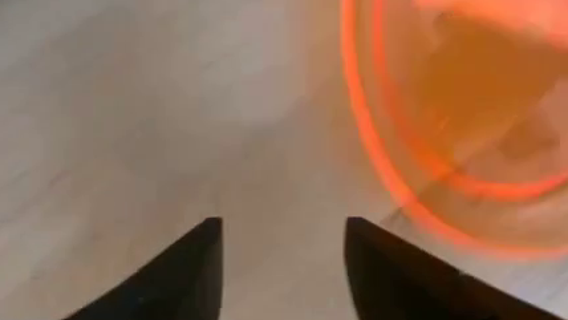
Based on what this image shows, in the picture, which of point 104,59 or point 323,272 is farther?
point 323,272

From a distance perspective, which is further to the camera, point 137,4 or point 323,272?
point 323,272

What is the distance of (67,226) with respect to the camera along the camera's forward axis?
4.10 inches

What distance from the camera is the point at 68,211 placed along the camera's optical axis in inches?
4.08

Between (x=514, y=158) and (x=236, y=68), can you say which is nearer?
(x=236, y=68)

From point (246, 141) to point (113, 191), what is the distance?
0.037 m

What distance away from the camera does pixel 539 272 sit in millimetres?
171

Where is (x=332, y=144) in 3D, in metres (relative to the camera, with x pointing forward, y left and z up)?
(0.127, -0.014, 0.005)

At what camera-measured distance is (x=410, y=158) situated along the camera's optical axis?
0.451ft

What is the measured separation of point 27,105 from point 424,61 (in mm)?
109

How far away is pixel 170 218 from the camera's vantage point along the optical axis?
114 millimetres

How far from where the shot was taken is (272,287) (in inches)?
5.10

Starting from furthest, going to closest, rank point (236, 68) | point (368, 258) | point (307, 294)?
point (307, 294) → point (236, 68) → point (368, 258)

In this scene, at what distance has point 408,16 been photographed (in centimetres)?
12.6

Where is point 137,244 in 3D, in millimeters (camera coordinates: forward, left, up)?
(112, 39, -23)

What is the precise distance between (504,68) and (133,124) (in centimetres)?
11.6

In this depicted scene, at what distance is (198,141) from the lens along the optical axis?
112mm

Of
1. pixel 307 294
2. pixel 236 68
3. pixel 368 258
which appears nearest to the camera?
pixel 368 258

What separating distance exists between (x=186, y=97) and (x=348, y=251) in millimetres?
56

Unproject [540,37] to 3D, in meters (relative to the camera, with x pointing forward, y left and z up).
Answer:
(0.147, -0.082, 0.039)

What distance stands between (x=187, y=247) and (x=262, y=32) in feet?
0.195

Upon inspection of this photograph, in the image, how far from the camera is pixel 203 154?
0.114 metres
